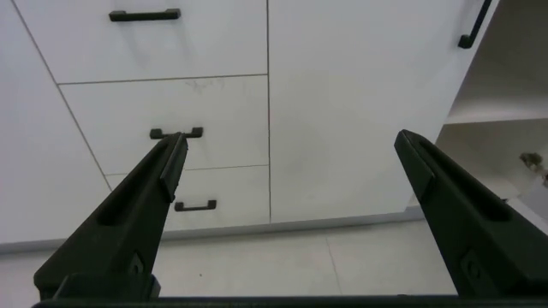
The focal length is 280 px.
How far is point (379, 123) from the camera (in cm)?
60.6
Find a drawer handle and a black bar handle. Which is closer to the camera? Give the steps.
Drawer handle: at (118, 16), depth: about 42.7 cm
Black bar handle: at (467, 41), depth: about 49.4 cm
Compare the depths: 42.7 < 49.4
Closer to the camera: drawer handle
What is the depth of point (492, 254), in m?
0.074
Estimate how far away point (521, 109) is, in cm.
67.4
